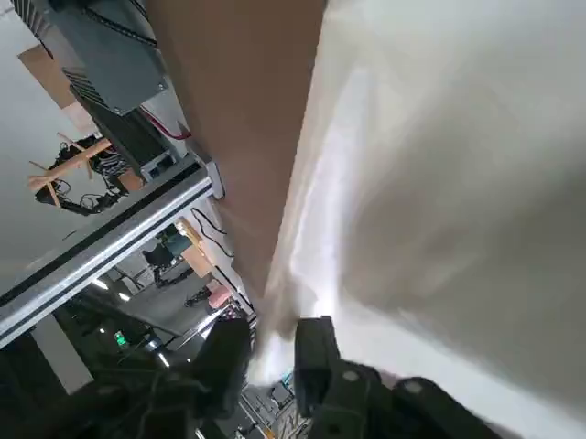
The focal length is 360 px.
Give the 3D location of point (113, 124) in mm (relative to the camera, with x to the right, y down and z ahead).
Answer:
(-279, -150, 536)

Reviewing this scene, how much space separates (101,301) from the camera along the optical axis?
13.124 ft

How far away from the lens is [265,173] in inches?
10.27

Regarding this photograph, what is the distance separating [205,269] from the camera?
92.26 inches

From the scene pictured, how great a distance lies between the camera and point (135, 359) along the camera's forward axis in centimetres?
442.1

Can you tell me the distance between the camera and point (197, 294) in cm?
368.2

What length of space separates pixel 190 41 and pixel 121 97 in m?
0.119

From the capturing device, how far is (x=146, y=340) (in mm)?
4450

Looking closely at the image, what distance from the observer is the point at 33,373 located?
4.106 metres

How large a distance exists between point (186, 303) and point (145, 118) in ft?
11.718

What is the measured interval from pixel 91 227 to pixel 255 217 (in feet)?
0.549

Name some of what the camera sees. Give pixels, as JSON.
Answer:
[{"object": "tablecloth", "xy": [459, 182]}]

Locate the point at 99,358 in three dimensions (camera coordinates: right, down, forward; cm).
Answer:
(-245.1, 168.4, 438.0)

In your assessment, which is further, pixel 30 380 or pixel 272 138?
pixel 30 380

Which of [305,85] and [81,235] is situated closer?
[305,85]

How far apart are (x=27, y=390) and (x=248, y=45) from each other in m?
5.322

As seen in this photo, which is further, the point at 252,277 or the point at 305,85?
the point at 252,277

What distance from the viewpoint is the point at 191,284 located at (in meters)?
3.625
